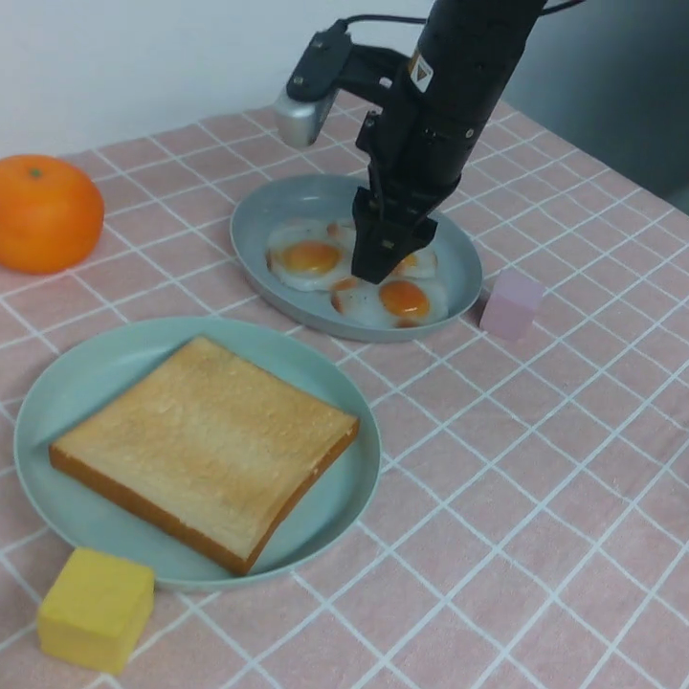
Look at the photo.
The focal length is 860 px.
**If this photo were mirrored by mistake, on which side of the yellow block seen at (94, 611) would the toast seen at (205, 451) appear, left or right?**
left

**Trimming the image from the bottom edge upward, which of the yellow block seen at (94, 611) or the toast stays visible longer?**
the toast

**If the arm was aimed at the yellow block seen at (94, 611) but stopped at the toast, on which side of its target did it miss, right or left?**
right

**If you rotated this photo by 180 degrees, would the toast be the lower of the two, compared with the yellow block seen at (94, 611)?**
yes

